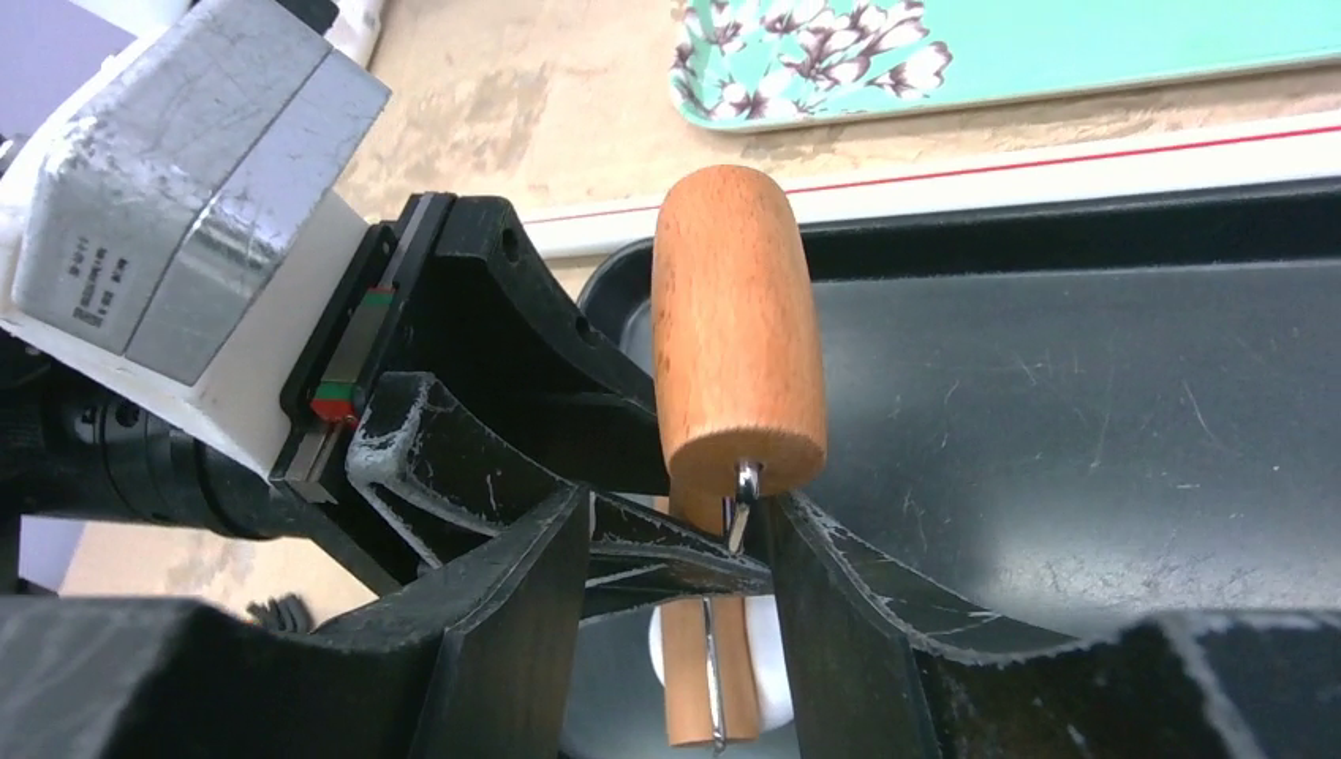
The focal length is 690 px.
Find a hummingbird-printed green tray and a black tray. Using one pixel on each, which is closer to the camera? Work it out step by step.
Hummingbird-printed green tray: at (785, 62), depth ≈ 33.7 cm
Black tray: at (1082, 348), depth ≈ 23.6 cm
Comparison: 23.6 < 33.7
Closer to the camera: black tray
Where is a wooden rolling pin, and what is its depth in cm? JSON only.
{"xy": [732, 301], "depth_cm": 11.7}
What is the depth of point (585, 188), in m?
0.38
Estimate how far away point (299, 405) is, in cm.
12.6
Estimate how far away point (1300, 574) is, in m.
0.19
